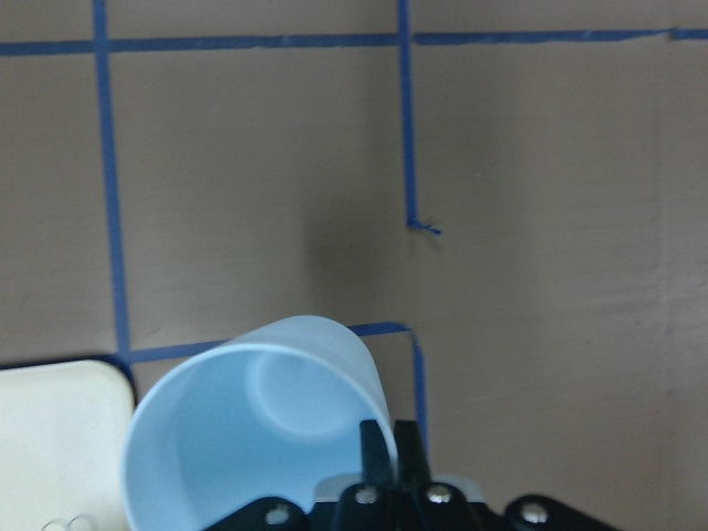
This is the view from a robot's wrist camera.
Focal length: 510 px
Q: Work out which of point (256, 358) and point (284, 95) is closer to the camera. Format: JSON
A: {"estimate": "point (256, 358)"}
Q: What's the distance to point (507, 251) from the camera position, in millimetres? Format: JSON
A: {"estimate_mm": 454}
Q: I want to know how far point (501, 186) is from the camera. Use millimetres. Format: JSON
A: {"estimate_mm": 451}
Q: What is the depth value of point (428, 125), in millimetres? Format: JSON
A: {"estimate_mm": 438}
